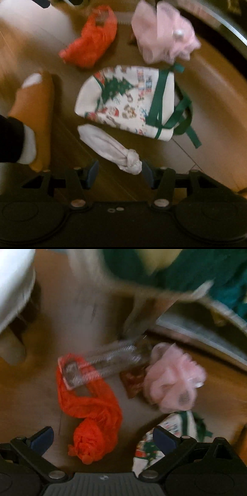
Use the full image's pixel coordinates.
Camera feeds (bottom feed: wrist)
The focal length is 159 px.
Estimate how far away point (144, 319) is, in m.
0.222
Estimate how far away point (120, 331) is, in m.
0.320
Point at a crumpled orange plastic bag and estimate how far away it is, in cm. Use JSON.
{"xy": [93, 416], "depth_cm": 27.1}
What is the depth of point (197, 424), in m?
0.323
